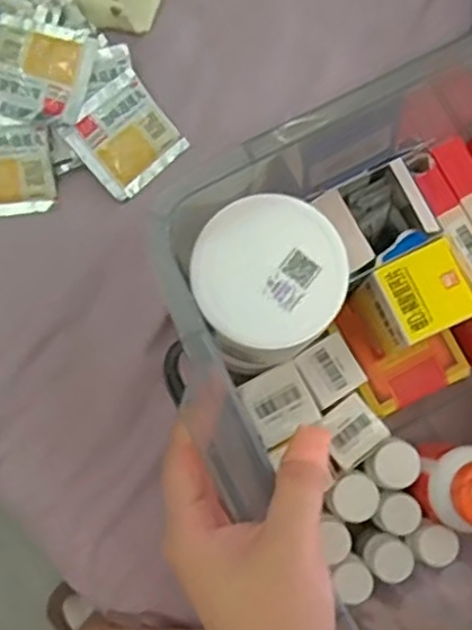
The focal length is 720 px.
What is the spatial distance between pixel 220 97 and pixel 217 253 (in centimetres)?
21.9

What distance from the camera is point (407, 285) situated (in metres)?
0.412

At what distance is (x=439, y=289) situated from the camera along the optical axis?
1.356 feet

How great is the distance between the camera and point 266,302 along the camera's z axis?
34.9cm

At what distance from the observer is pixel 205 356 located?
0.312 meters

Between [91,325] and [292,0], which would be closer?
[91,325]

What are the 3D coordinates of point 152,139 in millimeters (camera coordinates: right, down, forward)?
(-59, -123, 513)

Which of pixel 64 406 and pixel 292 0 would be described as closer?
pixel 64 406

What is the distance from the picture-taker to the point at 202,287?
13.69 inches

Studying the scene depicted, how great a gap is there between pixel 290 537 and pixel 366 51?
387 mm

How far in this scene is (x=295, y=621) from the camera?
0.920 ft

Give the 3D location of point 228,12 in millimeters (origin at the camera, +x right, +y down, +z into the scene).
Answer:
(-6, -219, 536)

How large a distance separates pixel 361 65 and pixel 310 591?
39.3cm

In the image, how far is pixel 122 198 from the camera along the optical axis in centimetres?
50.5

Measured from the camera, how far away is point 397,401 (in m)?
0.491

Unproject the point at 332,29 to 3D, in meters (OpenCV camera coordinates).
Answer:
(0.072, -0.210, 0.542)

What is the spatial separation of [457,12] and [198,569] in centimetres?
45.9

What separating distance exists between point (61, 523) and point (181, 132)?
0.283 meters

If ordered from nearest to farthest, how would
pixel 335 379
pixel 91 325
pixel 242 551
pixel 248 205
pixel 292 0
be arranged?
pixel 242 551 < pixel 248 205 < pixel 335 379 < pixel 91 325 < pixel 292 0

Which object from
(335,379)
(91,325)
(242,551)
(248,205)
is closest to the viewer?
(242,551)

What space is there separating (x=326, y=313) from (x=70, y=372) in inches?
8.19

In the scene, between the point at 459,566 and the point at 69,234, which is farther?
the point at 69,234

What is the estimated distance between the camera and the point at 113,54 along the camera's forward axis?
1.657 ft
